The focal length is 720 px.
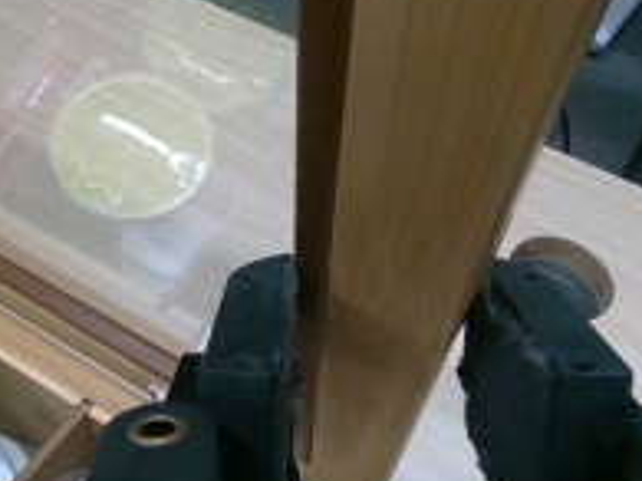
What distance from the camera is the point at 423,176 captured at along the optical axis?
0.226 ft

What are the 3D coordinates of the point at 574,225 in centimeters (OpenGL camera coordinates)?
(12.7, 0.7, -35.9)

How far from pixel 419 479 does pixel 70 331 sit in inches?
5.53

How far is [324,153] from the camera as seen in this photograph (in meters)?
0.08

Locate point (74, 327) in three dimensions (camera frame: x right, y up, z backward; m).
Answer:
(-0.069, -0.024, -0.198)

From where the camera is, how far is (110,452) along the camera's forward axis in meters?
0.06

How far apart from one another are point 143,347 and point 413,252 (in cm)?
13.3

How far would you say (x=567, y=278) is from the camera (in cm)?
33.8

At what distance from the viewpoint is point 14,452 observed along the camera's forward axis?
0.22 m

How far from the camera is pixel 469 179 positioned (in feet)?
0.22

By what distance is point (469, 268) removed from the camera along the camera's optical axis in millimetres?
76

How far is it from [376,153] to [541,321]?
0.095 ft

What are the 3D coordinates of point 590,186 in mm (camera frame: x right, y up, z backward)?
(142, 28, -378)

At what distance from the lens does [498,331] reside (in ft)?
0.27

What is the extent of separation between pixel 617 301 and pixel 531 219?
0.06 metres

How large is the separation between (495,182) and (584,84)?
1552mm

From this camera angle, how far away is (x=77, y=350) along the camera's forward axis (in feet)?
0.65
